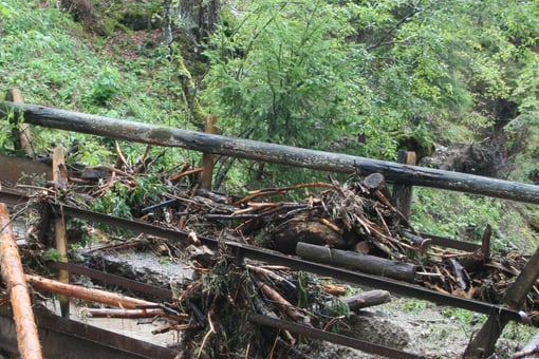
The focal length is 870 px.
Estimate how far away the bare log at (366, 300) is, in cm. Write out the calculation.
Edges: (345, 305), (389, 293)
Actual size ≈ 32.1 cm
Size in pixels = √((389 - 345)² + (305 - 293)²) = 46 px
Depth = focal length · actual size / size in pixels = 870 · 32.1 / 46 = 607.1 cm
